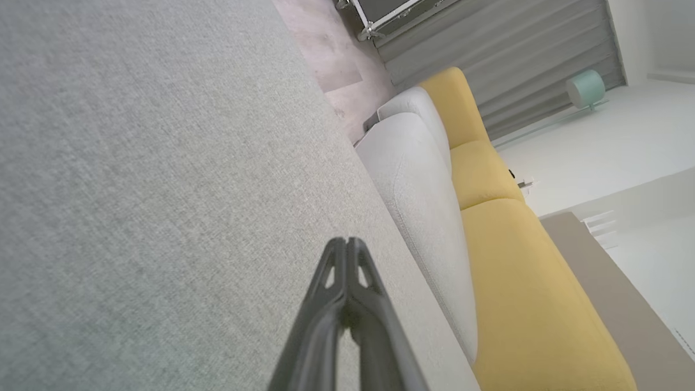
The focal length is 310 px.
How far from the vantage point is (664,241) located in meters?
1.553

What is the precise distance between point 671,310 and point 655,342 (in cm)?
50.3

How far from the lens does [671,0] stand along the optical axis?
8.026 feet

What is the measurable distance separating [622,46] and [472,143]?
71.59 inches

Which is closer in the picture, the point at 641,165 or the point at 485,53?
the point at 641,165

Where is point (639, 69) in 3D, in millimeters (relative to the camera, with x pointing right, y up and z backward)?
(2757, 1199, -2945)

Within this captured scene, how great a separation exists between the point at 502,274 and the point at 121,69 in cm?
121.6

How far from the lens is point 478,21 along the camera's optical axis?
10.321 ft

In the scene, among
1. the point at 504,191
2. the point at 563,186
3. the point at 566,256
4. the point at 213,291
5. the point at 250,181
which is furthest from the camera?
the point at 563,186

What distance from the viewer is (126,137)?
13.5 cm

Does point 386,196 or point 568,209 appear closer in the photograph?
point 386,196

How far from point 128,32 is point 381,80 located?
3.009m

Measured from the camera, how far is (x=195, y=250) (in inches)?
5.58

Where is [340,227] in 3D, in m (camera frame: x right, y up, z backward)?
(-0.006, -0.028, -0.264)

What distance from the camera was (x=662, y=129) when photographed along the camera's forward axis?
6.613 ft

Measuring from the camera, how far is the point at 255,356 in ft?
0.482

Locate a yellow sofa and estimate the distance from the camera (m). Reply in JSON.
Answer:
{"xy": [522, 298], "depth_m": 0.962}

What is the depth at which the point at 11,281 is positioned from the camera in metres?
0.087
